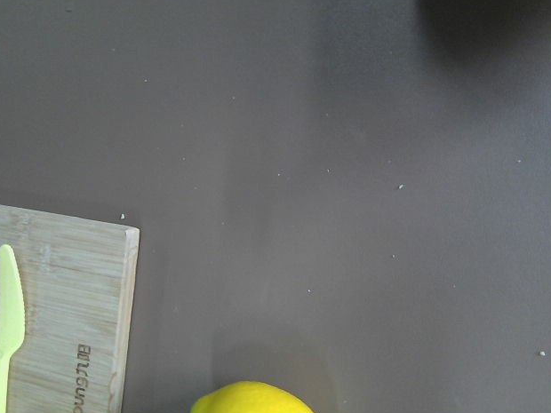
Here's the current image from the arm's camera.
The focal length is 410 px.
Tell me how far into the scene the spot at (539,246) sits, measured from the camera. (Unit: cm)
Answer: 24.0 centimetres.
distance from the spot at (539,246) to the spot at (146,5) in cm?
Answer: 30.4 centimetres.
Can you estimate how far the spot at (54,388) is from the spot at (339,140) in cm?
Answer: 26.5 centimetres.
